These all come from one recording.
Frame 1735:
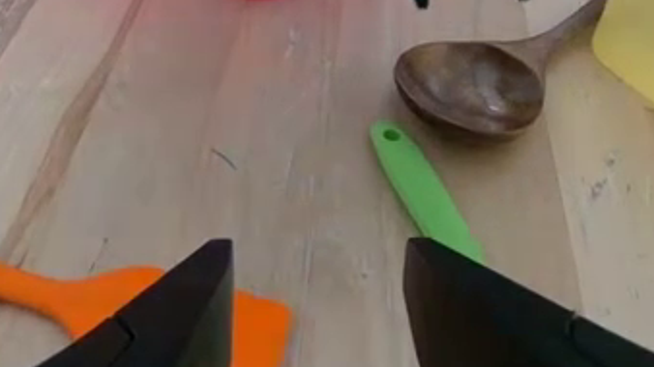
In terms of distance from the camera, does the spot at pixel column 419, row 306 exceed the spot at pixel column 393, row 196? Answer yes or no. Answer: No
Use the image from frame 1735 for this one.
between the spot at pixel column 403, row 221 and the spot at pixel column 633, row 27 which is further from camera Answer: It's the spot at pixel column 633, row 27.
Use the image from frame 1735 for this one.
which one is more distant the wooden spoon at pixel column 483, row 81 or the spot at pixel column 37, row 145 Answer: The wooden spoon at pixel column 483, row 81 is more distant.
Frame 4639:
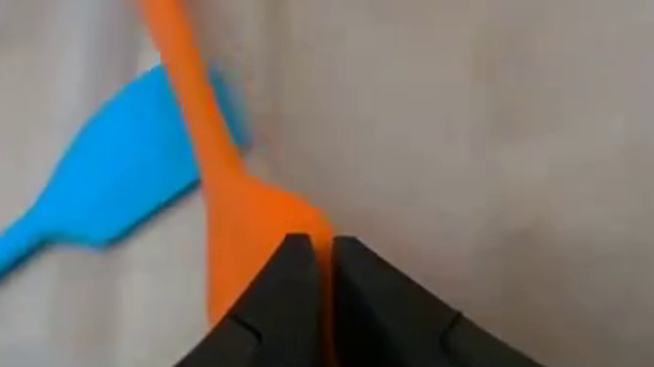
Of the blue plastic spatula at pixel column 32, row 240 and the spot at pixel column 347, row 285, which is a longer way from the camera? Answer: The blue plastic spatula at pixel column 32, row 240.
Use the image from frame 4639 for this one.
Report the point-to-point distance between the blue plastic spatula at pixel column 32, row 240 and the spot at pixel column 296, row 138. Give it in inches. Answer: About 3.5 inches apart.
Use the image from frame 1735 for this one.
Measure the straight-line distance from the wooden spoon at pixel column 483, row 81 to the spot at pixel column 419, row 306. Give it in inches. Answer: Somewhere around 7.3 inches.
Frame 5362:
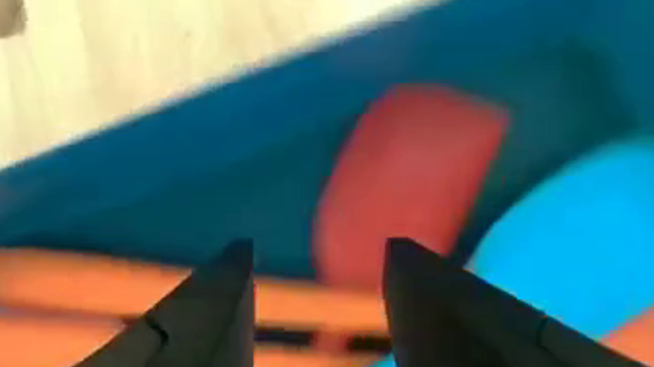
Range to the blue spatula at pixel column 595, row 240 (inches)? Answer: 6.2 inches.
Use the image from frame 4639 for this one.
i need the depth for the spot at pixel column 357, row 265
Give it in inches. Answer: 3.7 inches or so.
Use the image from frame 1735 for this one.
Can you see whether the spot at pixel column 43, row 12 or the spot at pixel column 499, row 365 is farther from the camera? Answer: The spot at pixel column 43, row 12 lies farther out.
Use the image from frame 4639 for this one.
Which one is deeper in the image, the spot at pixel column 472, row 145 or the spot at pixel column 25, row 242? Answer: The spot at pixel column 25, row 242 lies farther out.
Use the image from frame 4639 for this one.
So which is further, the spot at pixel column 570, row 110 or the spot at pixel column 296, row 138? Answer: That would be the spot at pixel column 296, row 138.
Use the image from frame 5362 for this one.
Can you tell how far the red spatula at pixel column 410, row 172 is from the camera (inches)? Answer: Around 6.8 inches.
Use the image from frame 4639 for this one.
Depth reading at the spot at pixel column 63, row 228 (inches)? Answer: Around 6.5 inches.
